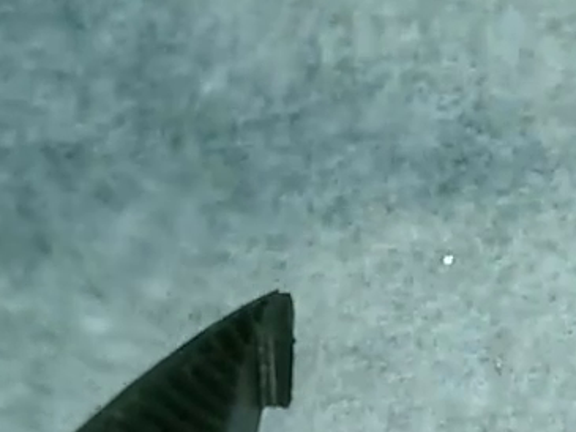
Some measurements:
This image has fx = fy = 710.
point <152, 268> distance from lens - 146 mm
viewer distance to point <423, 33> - 135 mm
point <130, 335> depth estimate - 150 mm
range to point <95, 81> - 137 mm
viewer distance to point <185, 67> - 136 mm
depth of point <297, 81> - 137 mm
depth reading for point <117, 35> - 135 mm
